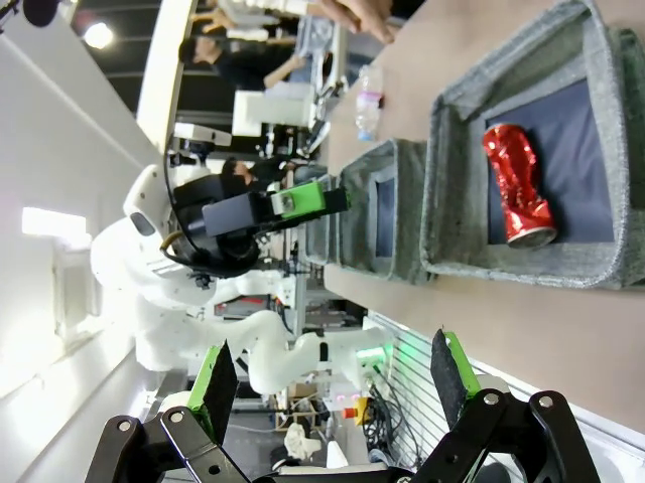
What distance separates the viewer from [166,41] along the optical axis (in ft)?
15.989

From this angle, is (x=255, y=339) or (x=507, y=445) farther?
(x=255, y=339)

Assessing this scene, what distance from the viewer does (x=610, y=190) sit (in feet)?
0.615

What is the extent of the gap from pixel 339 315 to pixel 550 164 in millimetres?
2721

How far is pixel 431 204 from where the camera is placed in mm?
432

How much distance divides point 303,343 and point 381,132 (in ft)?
1.981

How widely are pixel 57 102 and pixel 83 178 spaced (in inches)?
33.14

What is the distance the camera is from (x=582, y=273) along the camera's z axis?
271 mm

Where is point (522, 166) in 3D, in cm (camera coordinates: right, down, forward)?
(19.9, -8.3, 32.1)

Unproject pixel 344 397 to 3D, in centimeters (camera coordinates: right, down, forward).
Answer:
(17.8, 115.1, 271.4)

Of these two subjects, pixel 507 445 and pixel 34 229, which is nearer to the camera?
pixel 507 445

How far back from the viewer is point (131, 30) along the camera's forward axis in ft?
15.046

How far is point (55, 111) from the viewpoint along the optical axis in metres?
2.287

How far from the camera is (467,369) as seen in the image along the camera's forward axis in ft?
0.354

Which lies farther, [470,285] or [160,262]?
[470,285]

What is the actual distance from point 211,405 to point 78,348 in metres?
3.292

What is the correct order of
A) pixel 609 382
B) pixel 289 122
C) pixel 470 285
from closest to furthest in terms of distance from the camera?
pixel 609 382
pixel 470 285
pixel 289 122

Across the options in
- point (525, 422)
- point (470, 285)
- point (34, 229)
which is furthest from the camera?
point (34, 229)

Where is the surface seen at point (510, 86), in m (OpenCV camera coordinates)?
(0.204, -0.177, 0.333)

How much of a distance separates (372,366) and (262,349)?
0.320m

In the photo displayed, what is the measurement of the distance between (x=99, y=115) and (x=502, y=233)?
4.086 m

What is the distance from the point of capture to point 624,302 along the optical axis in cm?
23.0

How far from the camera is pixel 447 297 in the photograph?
1.683ft
